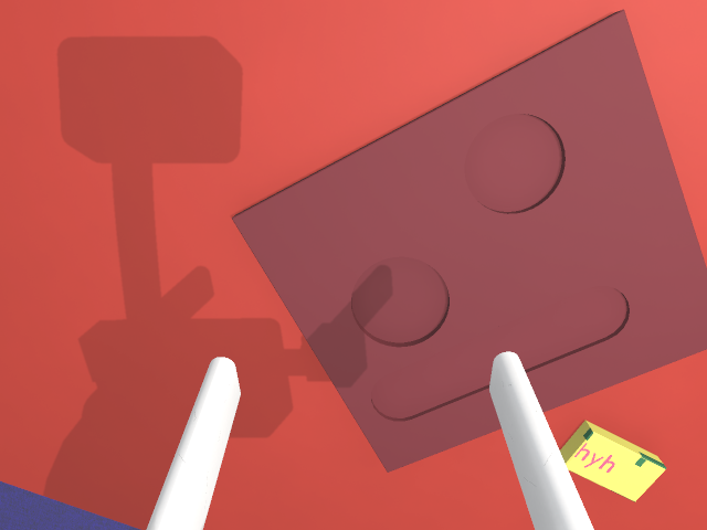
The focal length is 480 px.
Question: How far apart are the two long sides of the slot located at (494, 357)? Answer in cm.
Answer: 3

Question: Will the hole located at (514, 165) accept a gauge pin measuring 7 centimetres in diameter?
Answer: no

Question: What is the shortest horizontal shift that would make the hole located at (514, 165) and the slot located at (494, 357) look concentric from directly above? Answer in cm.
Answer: 11

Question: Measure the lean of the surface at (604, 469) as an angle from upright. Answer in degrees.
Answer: 90

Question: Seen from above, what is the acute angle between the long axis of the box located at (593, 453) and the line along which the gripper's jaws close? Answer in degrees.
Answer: 29

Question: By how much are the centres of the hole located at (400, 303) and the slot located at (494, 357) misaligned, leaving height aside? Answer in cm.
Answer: 6

